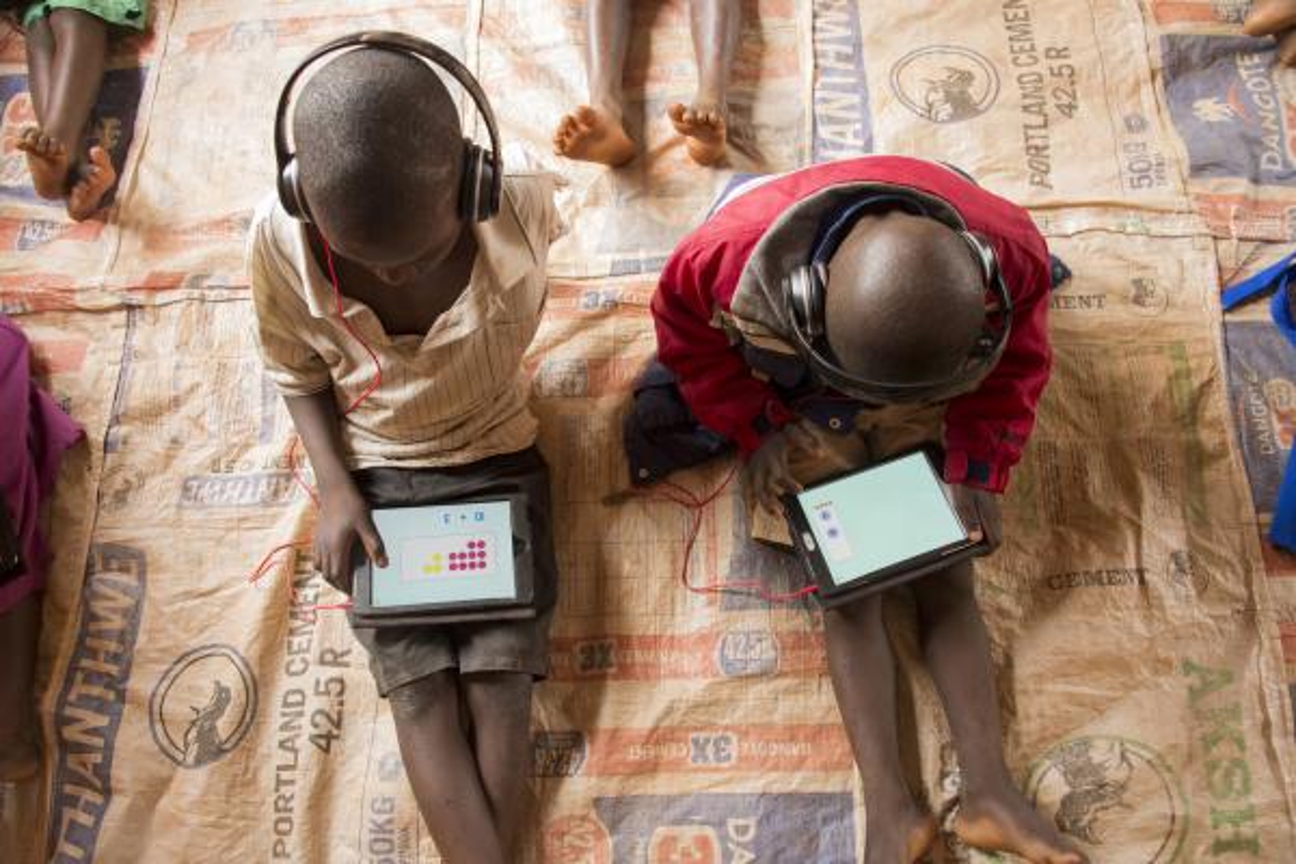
Which has the larger distance to the camera, the tablet @ 878,528 or the headphone ear cup @ 478,184? the tablet
camera to the red jacket longer than camera to the black headphone @ 817,331? yes
How far from the camera would you say the spot at 1223,562 is? 1.51 meters
how far apart the tablet @ 878,528 and the headphone ear cup @ 478,184 0.53 meters
what depth is the spot at 68,255 at 1.71 meters
what is distance between the black headphone @ 817,331 and the red jacket @ 761,407 0.25 meters
At what distance from the camera does the spot at 81,716 appear? 1.50 meters
What's the depth to the spot at 1156,290? 1.62 meters
